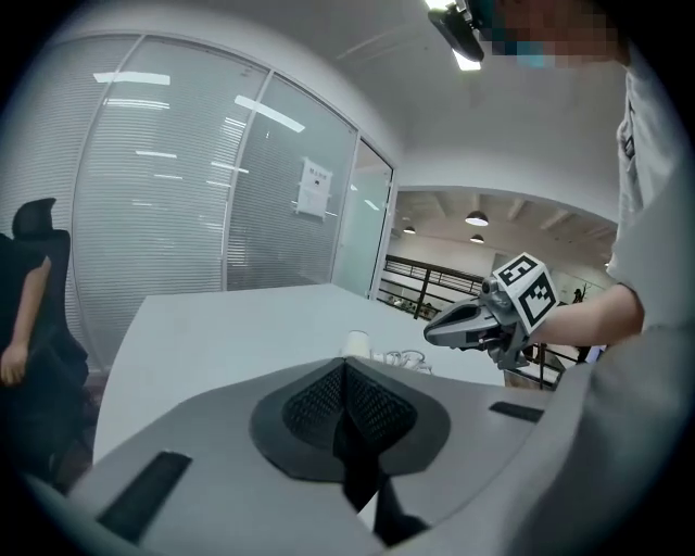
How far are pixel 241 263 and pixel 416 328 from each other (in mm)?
1177

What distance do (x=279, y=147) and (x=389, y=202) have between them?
167.6 centimetres

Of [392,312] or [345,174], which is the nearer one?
[392,312]

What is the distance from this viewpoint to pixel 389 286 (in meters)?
2.84

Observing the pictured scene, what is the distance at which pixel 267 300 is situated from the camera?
0.64 m

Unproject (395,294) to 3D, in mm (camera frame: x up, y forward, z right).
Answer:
(-252, 2549, 805)

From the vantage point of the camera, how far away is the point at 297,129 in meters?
1.02

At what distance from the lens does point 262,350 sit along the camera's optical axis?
0.35m

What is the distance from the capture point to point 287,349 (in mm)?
381

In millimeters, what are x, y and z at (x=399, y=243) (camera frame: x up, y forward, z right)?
(1261, 5591, 1904)

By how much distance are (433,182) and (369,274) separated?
1591mm

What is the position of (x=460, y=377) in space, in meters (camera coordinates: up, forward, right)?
(-0.260, 0.341, 0.304)

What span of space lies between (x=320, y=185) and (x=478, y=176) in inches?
76.32

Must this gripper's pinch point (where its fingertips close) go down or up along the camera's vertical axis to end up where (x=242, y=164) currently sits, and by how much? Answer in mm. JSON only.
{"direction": "up", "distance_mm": 830}

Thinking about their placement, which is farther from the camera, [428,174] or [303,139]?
[428,174]

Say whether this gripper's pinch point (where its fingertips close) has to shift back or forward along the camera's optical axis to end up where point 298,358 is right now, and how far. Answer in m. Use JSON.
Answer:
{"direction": "forward", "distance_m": 0.244}

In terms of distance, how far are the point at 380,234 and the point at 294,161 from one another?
1538 millimetres

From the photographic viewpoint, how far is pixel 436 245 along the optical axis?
16.017 feet

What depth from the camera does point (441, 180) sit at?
182.7cm

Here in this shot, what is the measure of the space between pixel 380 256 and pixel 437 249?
356.1 centimetres

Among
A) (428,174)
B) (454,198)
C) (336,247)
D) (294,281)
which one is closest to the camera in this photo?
(294,281)

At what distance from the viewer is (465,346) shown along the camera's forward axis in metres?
0.18

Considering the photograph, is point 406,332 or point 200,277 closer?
point 406,332

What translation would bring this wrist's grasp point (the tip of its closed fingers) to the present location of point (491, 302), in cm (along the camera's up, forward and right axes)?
(1.9, 8.3, 20.7)

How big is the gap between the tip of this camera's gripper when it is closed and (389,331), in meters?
0.50

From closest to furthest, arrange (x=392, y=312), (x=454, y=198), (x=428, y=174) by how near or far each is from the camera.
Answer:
(x=392, y=312) → (x=428, y=174) → (x=454, y=198)

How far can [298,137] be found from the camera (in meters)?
1.06
